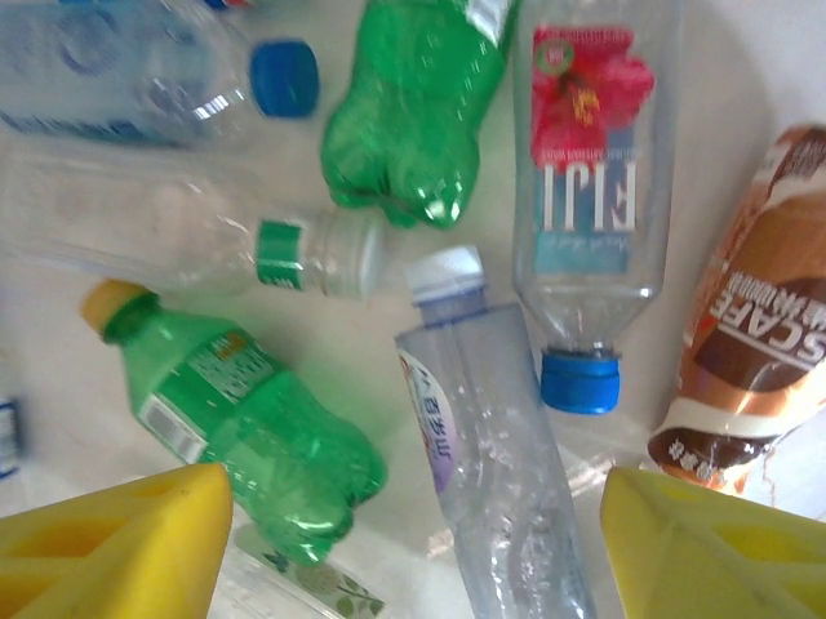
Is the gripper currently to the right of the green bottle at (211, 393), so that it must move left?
Yes.
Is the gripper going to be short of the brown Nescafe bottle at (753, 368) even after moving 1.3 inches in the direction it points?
Yes.
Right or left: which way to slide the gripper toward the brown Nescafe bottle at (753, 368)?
Right.
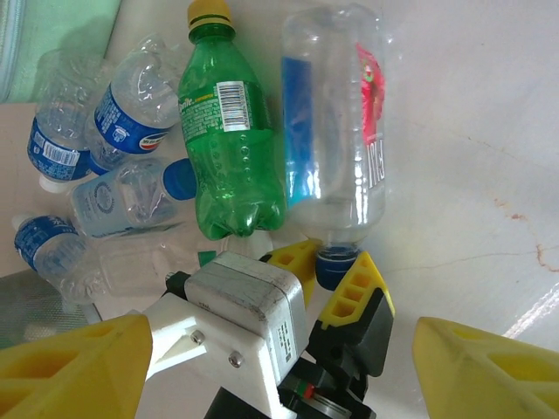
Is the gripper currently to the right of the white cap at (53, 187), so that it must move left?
Yes.
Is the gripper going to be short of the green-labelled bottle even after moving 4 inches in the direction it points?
Yes.
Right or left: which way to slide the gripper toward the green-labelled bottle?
Left.
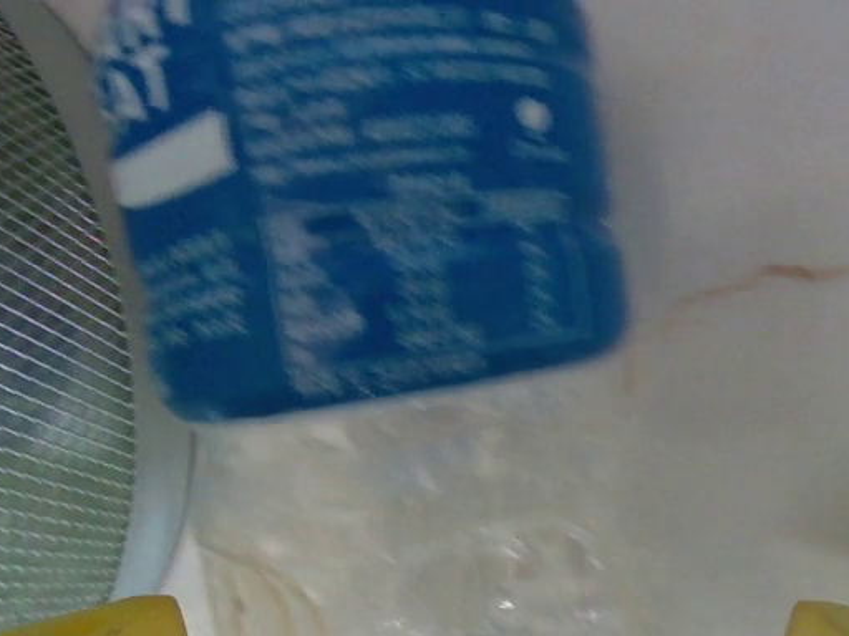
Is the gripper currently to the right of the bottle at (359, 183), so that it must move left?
Yes.
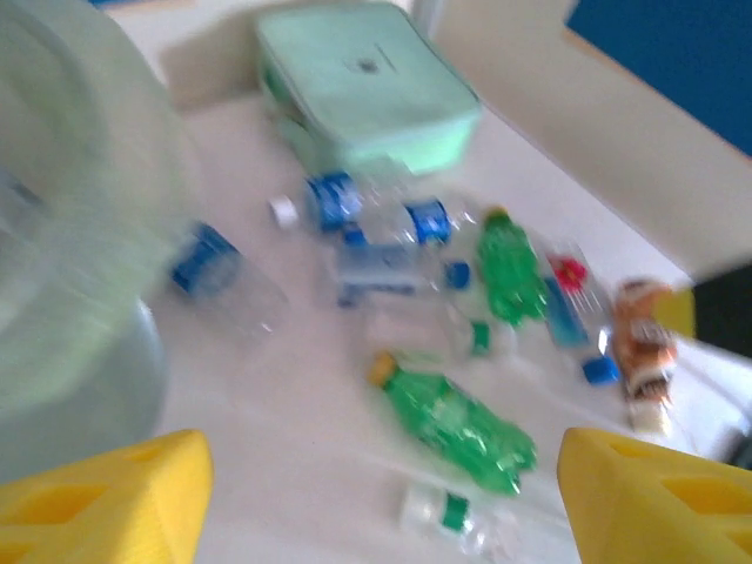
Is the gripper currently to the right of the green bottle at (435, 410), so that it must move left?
No.
